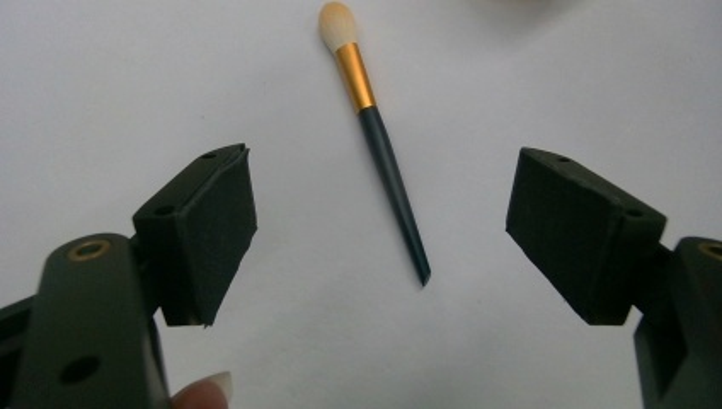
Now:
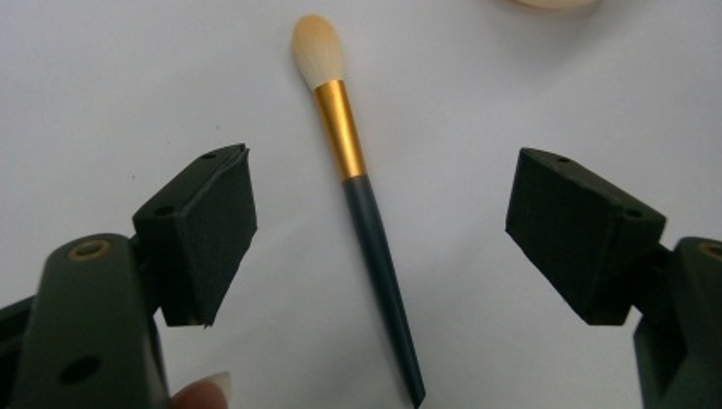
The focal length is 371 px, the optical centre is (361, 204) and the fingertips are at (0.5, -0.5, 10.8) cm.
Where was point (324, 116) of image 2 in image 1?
[343, 69]
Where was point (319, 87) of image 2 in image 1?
[339, 49]
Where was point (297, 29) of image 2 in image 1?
[322, 11]
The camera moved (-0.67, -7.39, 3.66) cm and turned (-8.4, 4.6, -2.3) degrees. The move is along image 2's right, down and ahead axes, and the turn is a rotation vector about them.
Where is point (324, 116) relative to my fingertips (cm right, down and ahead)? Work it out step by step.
Same point in image 1: (343, 69)
Lens distortion: small
Corrected for the turn = (343, 69) rotated by (8.4, -4.6, 2.3) degrees = (318, 1)
Parallax in y = 1 - 116 = -115 px
Pixels from centre = 1 - 204 = -203 px
Depth = (focal length × move down - pixels from centre × move ahead) / parallax = (371 × (-7.39) - (-203) × 3.66) / (-115) = (-2741.69 - (-742.98)) / (-115) = -1998.71 / (-115) = 17.4 cm
Right of the camera = (x - centre x) × depth / focal length = (324 - 361) × 17.4 / 371 = -1.7 cm
Down from the camera = (y - centre y) × depth / focal length = (116 - 204) × 17.4 / 371 = -4.1 cm
Offset = (right, down, depth) - fingertips = (-1.7, -4.1, 17.4) - (0.5, -0.5, 10.8) = (-2.2, -3.6, 6.6) cm
Between the fingers? no
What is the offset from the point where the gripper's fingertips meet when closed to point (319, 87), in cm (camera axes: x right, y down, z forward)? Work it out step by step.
Same point in image 1: (339, 49)
Lens distortion: small
Corrected for the turn = (339, 49) rotated by (8.4, -4.6, 2.3) degrees = (314, -23)
Parallax in y = -23 - 87 = -110 px
Pixels from centre = -23 - 204 = -227 px
Depth = (focal length × move down - pixels from centre × move ahead) / parallax = (371 × (-7.39) - (-227) × 3.66) / (-110) = (-2741.69 - (-830.82)) / (-110) = -1910.87 / (-110) = 17.4 cm
Right of the camera = (x - centre x) × depth / focal length = (319 - 361) × 17.4 / 371 = -2.0 cm
Down from the camera = (y - centre y) × depth / focal length = (87 - 204) × 17.4 / 371 = -5.5 cm
Offset = (right, down, depth) - fingertips = (-2.0, -5.5, 17.4) - (0.5, -0.5, 10.8) = (-2.5, -5.0, 6.6) cm
Between the fingers? no
